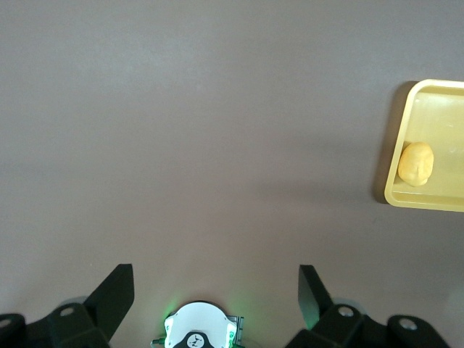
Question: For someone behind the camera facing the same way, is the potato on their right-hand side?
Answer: yes

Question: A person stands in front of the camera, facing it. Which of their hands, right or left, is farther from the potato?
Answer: right

